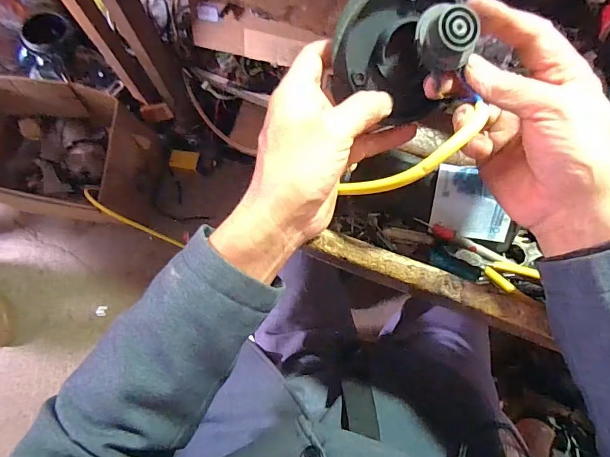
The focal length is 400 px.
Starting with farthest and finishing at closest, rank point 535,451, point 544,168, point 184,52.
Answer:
point 184,52 → point 535,451 → point 544,168

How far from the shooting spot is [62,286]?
1.024 meters

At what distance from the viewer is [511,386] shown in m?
0.865

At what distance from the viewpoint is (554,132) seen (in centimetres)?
23.9

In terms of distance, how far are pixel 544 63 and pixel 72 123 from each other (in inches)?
41.92

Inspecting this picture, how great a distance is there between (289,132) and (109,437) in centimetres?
23.5

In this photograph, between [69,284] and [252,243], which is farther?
[69,284]

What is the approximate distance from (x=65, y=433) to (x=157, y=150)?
0.856 metres

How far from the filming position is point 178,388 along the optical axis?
0.276 m

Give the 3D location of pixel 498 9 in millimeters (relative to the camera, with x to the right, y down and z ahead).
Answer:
(120, -137, 255)

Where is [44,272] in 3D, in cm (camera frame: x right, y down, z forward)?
(-66.8, 11.2, 101.5)

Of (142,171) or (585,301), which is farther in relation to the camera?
(142,171)

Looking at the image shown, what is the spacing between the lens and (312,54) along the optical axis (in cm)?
28.3

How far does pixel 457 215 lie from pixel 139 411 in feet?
1.024

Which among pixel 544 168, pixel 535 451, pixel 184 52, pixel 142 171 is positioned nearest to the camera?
pixel 544 168

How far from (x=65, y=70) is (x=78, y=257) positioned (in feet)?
1.615

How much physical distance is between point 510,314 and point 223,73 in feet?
2.372

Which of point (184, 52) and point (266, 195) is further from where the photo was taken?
point (184, 52)

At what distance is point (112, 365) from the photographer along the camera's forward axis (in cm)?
27.3

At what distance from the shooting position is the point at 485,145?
0.266 m

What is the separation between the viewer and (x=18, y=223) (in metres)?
1.030

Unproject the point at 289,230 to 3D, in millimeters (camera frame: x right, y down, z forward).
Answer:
(-10, 1, 263)

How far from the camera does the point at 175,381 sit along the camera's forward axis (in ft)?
0.896
